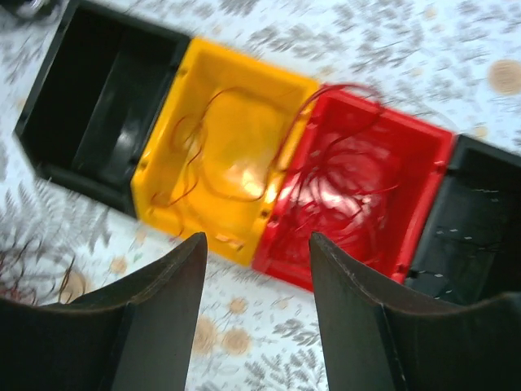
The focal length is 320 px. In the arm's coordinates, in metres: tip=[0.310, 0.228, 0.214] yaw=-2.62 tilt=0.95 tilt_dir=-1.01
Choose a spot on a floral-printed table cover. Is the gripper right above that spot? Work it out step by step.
Floral-printed table cover: at (442, 59)
Going straight down, the gripper lands at: (269, 232)
Offset right in the image ≈ 0.186 m
Offset up in the image ≈ 0.186 m
Image right, in the arm's axes = (cos(yaw), sin(yaw)) = (cos(-2.62), sin(-2.62)) = (-0.867, -0.498)
Image up, in the arm's axes = (-sin(yaw), cos(yaw)) = (0.498, -0.867)
Move = offset right * image right + offset up * image up = 0.186 * (-0.867, -0.498) + 0.186 * (0.498, -0.867) = (-0.069, -0.254) m
Target = tip + move = (0.310, 0.228) + (-0.069, -0.254) = (0.241, -0.026) m
Length of the move = sqrt((-0.069)^2 + (-0.254)^2) = 0.263 m
Lined up (within 0.02 m)? 0.263 >= 0.02, so no
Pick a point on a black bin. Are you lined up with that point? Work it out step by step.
Black bin: at (103, 81)
Going straight down, the gripper lands at: (269, 232)
Offset right in the image ≈ -0.189 m
Offset up in the image ≈ 0.167 m
Image right, in the arm's axes = (cos(yaw), sin(yaw)) = (cos(-2.62), sin(-2.62)) = (-0.867, -0.498)
Image up, in the arm's axes = (-sin(yaw), cos(yaw)) = (0.498, -0.867)
Move = offset right * image right + offset up * image up = -0.189 * (-0.867, -0.498) + 0.167 * (0.498, -0.867) = (0.247, -0.051) m
Target = tip + move = (0.310, 0.228) + (0.247, -0.051) = (0.557, 0.177) m
Length of the move = sqrt(0.247^2 + (-0.051)^2) = 0.252 m
Lined up (within 0.02 m)? 0.252 >= 0.02, so no
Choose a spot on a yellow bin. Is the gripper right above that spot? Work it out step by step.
Yellow bin: at (205, 178)
Going straight down, the gripper lands at: (269, 232)
Offset right in the image ≈ -0.072 m
Offset up in the image ≈ 0.056 m
Image right, in the arm's axes = (cos(yaw), sin(yaw)) = (cos(-2.62), sin(-2.62)) = (-0.867, -0.498)
Image up, in the arm's axes = (-sin(yaw), cos(yaw)) = (0.498, -0.867)
Move = offset right * image right + offset up * image up = -0.072 * (-0.867, -0.498) + 0.056 * (0.498, -0.867) = (0.090, -0.013) m
Target = tip + move = (0.310, 0.228) + (0.090, -0.013) = (0.400, 0.215) m
Length of the move = sqrt(0.090^2 + (-0.013)^2) = 0.091 m
Lined up (within 0.02 m)? 0.091 >= 0.02, so no
